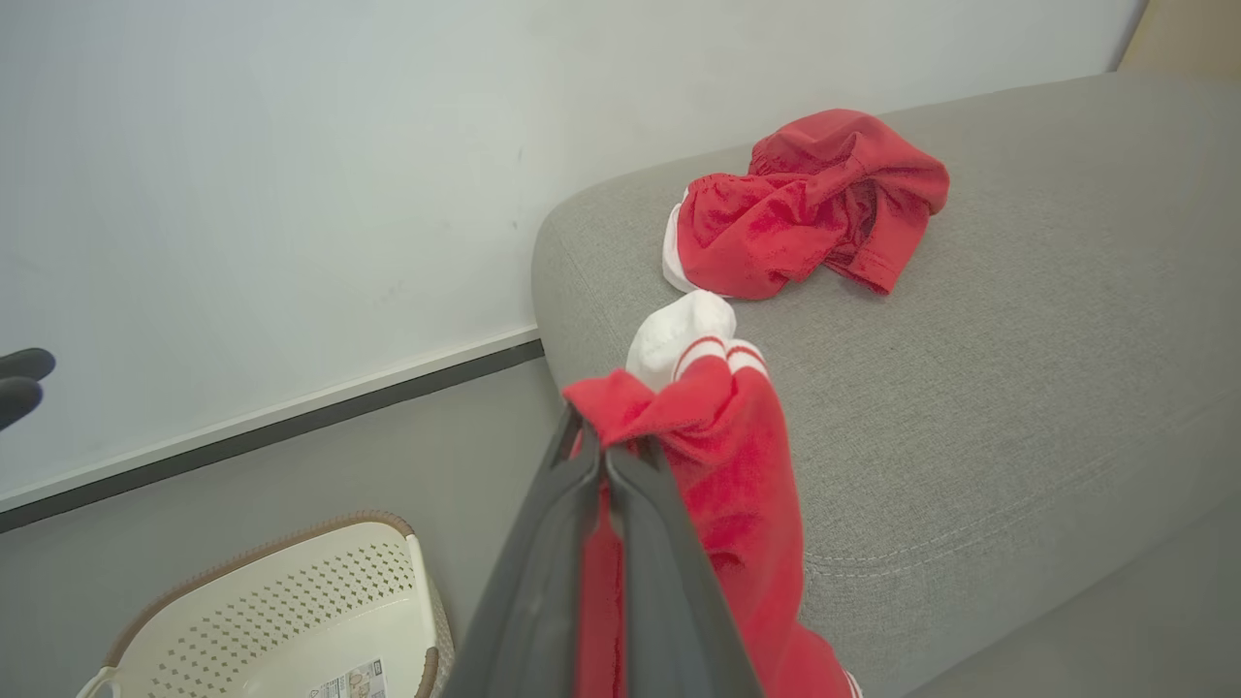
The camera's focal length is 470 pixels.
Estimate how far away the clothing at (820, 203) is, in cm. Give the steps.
Actual span ≈ 18.7 cm
Opposite edges: (674, 209), (945, 198)
Span in the image = √((945 − 674)² + (209 − 198)²) = 271 px
Depth = focal length × actual span ÷ span in the image = 470 × 18.7 ÷ 271 = 32.4 cm
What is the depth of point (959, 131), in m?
0.509
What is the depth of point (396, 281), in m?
0.674
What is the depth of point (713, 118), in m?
0.678
